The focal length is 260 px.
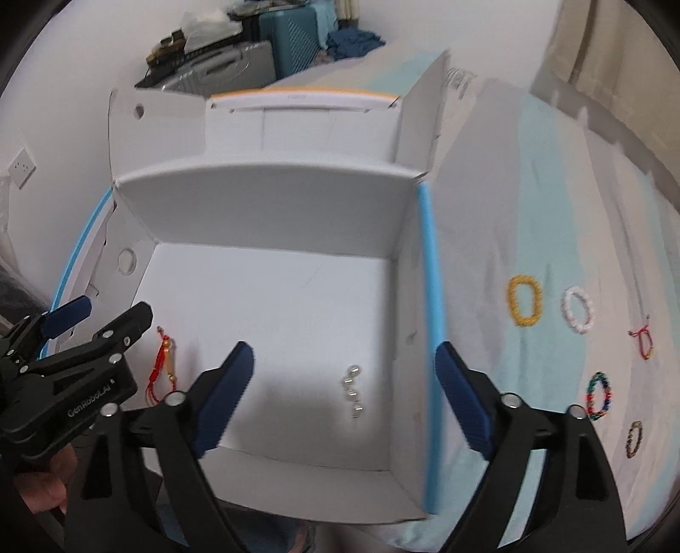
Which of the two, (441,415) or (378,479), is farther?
(378,479)

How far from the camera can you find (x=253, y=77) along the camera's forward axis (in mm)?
629

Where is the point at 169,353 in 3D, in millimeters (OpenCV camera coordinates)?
(-188, 80, 223)

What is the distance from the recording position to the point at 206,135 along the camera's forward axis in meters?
0.375

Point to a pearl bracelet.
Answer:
[352,391]

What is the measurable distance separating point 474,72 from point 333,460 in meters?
1.185

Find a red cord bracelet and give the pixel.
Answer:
(162,363)

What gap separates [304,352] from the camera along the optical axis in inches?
9.48

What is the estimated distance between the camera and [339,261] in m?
0.289

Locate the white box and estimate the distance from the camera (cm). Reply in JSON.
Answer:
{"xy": [272, 213], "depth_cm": 24.3}

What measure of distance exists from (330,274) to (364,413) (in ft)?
0.480

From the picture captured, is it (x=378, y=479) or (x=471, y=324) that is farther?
(x=471, y=324)

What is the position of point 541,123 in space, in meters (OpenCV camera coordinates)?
(0.641, -0.508, 0.571)

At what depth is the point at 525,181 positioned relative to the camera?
15.96 inches

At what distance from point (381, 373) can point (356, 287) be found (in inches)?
3.63

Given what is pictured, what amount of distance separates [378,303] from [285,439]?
6.41 inches

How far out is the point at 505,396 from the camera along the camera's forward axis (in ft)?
0.224

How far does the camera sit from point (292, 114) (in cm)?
36.1

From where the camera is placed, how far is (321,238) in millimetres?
271

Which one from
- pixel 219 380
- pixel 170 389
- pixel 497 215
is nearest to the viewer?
pixel 219 380
